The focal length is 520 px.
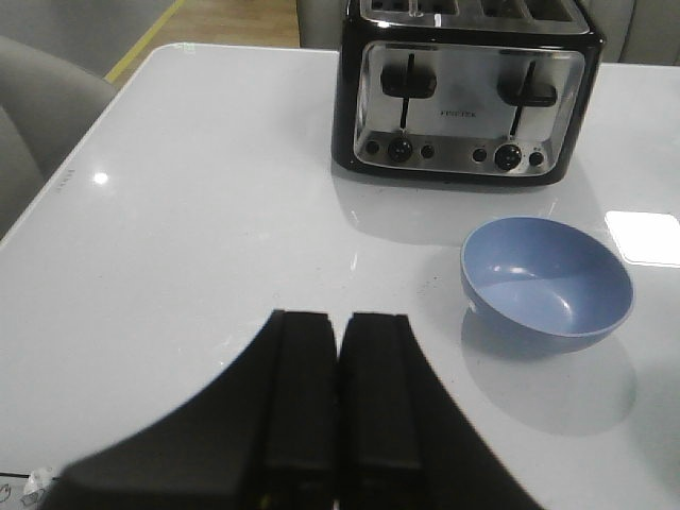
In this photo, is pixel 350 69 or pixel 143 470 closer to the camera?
pixel 143 470

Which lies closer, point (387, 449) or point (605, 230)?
point (387, 449)

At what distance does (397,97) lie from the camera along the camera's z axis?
516 millimetres

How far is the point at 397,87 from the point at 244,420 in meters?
0.475

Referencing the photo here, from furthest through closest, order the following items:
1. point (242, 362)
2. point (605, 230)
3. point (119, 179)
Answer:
point (119, 179)
point (605, 230)
point (242, 362)

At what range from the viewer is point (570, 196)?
23.58 inches

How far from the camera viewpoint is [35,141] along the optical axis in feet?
2.343

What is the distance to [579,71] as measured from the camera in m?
0.502

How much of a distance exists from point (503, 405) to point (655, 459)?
0.106m

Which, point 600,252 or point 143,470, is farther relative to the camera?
point 600,252

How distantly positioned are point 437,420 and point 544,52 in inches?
19.21

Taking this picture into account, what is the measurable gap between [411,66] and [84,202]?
373mm

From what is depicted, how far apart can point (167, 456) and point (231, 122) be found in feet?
2.198

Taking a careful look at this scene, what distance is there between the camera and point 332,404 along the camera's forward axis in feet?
0.274

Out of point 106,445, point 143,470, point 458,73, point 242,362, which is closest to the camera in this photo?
point 143,470

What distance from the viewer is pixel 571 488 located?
0.351m

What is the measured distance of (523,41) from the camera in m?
0.490

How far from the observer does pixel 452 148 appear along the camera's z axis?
0.568 metres

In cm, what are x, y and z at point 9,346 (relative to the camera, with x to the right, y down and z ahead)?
(-26.8, 9.3, 42.4)

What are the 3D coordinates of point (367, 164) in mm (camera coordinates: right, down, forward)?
(29, -76, 586)

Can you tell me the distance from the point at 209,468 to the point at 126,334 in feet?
1.350

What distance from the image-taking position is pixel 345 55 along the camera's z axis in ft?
1.706

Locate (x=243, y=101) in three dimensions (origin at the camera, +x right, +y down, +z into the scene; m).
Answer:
(-0.139, -0.185, 0.746)
